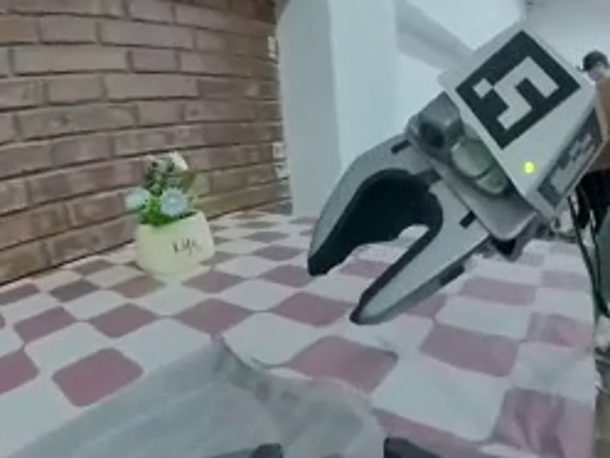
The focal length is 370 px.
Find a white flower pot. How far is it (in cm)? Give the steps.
Pixel: (168, 249)
Opposite edges: (135, 256), (210, 239)
Size in the image = √((210 - 135)² + (256 - 239)²) = 77 px
True size ≈ 12.0 cm
Depth = focal length × true size / size in the image = 370 × 12.0 / 77 = 57.7 cm
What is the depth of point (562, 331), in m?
0.322
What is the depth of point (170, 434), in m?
0.232
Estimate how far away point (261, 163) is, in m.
1.045
